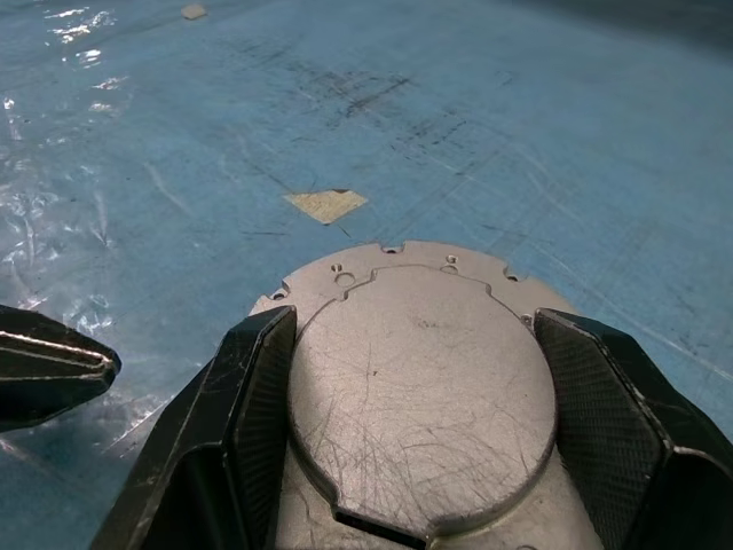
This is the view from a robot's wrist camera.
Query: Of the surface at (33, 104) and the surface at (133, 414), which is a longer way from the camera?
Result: surface at (33, 104)
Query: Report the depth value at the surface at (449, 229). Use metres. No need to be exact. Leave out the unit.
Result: 0.19
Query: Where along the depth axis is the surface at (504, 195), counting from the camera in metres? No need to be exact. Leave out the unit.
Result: 0.21
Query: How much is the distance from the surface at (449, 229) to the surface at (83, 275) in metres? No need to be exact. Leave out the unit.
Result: 0.15
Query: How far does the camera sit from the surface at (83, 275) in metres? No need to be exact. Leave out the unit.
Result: 0.17
